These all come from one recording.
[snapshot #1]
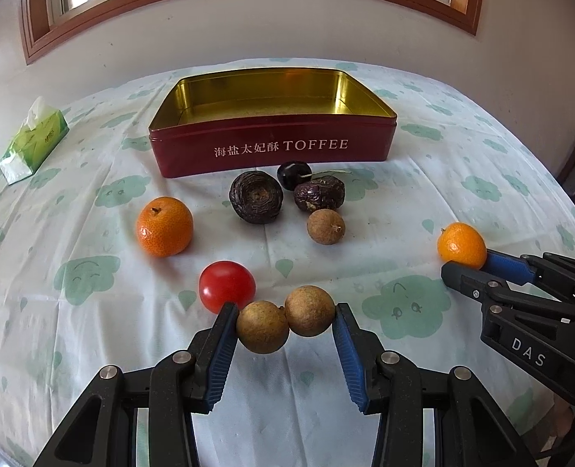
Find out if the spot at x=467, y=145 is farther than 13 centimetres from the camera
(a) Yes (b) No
a

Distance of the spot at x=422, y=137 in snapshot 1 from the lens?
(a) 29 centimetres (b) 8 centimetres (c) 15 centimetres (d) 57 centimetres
a

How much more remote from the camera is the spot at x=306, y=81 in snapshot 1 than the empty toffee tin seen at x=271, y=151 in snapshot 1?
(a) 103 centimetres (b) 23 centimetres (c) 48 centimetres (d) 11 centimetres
d

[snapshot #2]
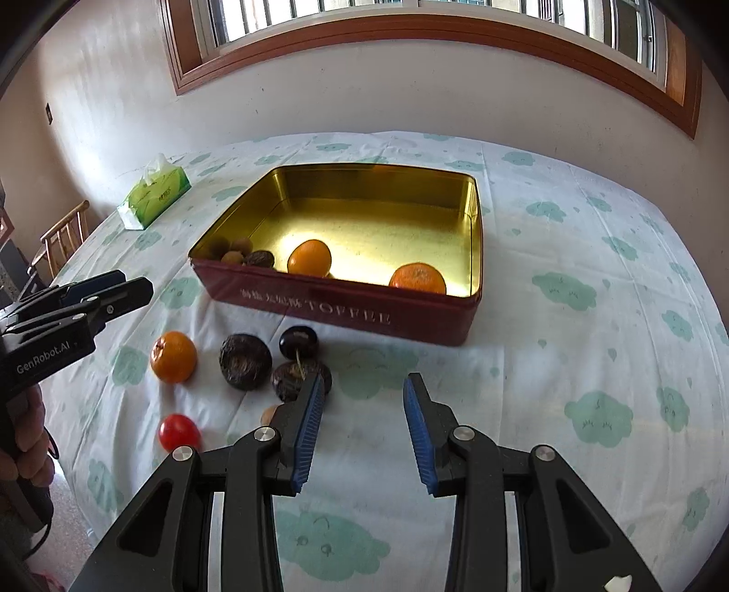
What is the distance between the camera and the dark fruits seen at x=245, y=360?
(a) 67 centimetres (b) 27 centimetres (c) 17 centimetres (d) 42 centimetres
c

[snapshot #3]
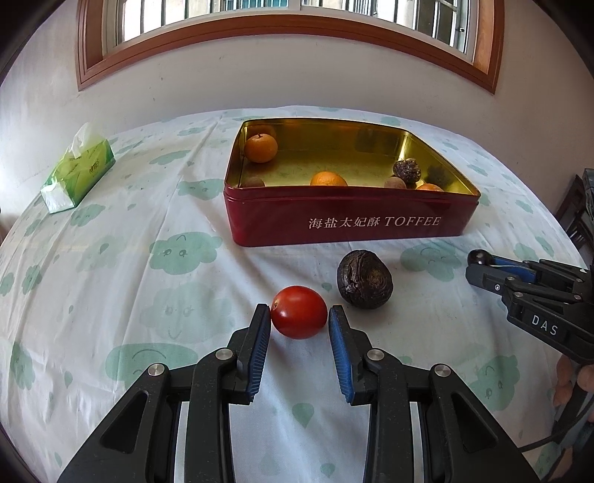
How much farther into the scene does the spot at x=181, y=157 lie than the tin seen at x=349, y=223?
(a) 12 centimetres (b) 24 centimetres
a

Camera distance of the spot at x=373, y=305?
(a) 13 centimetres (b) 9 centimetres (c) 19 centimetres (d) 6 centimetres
a

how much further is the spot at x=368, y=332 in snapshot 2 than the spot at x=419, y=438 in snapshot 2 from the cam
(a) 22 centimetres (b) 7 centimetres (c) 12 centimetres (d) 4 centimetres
c

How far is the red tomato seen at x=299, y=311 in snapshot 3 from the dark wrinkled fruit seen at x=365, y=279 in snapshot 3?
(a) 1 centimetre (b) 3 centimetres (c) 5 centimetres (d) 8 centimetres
c

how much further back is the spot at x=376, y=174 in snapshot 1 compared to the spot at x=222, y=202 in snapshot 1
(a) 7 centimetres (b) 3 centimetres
b

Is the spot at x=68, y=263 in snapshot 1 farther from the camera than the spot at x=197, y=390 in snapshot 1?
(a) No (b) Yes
b

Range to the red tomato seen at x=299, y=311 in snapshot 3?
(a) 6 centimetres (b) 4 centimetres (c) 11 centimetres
c

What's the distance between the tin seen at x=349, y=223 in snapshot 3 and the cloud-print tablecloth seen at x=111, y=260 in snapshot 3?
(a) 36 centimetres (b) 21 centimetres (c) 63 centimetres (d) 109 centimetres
b

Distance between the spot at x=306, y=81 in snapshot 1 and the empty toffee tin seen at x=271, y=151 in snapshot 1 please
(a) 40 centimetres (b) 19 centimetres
b

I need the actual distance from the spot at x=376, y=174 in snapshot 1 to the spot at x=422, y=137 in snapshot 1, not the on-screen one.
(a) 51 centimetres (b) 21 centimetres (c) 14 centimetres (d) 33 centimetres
c

